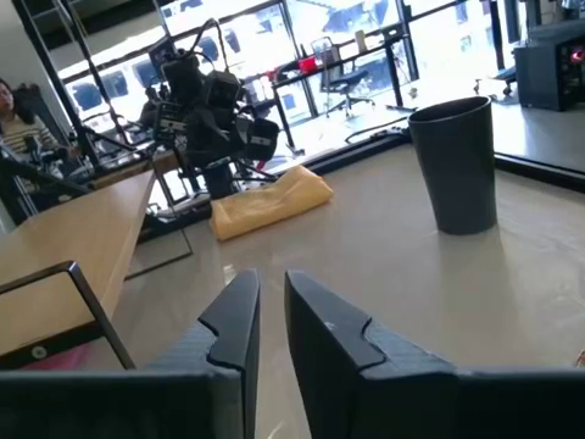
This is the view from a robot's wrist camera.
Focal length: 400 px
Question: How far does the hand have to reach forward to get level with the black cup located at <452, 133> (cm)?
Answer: 28.3 cm

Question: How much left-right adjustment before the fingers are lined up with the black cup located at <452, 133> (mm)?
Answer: 189 mm to the right

